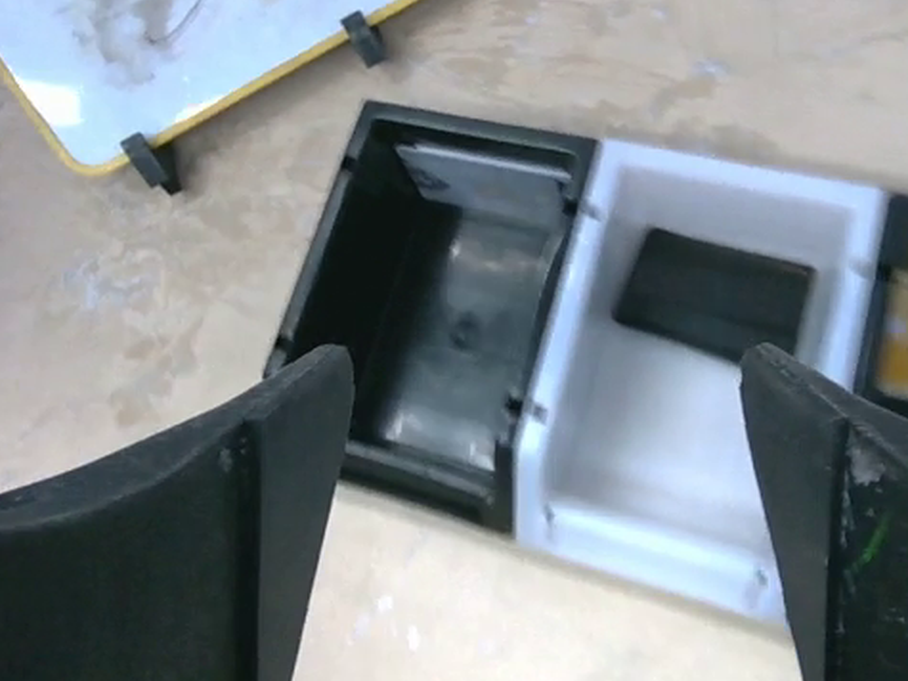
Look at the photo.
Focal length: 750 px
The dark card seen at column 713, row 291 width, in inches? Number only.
2.1

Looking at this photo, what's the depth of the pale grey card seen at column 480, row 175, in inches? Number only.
14.8

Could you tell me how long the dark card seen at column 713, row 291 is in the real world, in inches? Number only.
3.4

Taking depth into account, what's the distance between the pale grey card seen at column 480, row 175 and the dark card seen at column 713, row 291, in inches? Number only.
5.1

